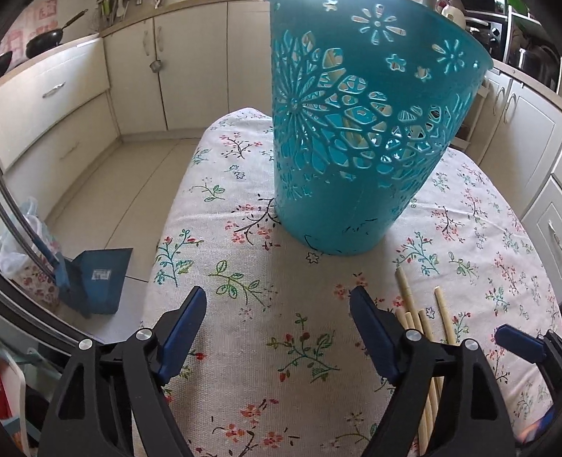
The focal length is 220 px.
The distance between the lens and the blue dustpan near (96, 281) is 51.1cm.
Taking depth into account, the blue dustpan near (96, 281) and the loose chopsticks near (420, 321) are 78.5cm apart.
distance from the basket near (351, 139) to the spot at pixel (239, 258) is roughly 10.4cm
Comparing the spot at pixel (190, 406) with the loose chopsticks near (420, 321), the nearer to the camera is the spot at pixel (190, 406).
